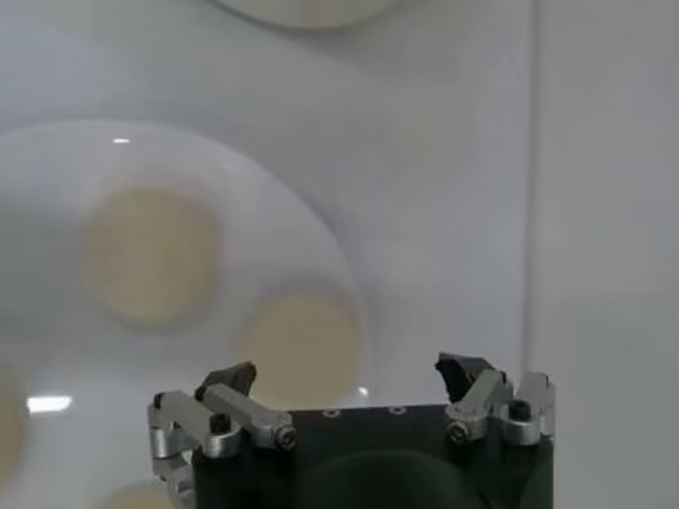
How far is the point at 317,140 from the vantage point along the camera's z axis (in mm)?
369

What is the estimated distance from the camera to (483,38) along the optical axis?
0.474 meters

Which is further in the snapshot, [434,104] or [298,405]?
[434,104]

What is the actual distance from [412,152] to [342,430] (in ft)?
1.003

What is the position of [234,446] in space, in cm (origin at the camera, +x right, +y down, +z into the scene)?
(-3.3, 6.0, 14.2)

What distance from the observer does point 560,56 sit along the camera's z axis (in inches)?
18.47

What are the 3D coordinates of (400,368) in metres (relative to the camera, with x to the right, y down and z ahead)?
(0.049, 0.093, 0.374)

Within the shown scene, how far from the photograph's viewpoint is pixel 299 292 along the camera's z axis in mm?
329

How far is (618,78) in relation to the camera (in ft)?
1.533

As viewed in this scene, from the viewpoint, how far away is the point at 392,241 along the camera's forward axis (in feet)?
1.272

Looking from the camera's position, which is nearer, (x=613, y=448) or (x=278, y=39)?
(x=278, y=39)

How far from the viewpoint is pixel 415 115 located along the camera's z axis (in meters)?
0.419

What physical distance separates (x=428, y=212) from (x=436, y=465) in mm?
297

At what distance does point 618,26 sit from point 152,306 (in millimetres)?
530

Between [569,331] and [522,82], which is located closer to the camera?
[569,331]

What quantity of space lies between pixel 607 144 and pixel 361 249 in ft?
0.928

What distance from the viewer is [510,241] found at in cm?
45.0

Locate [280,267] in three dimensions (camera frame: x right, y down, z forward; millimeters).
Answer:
(-43, 9, 325)

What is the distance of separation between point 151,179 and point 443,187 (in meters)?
0.251

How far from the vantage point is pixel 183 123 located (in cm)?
32.0

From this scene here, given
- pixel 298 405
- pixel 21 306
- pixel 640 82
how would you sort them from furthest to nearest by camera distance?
1. pixel 640 82
2. pixel 298 405
3. pixel 21 306

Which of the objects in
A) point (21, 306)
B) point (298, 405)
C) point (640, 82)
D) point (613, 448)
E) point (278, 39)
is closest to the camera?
point (21, 306)

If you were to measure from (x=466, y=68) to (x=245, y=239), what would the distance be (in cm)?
29.4
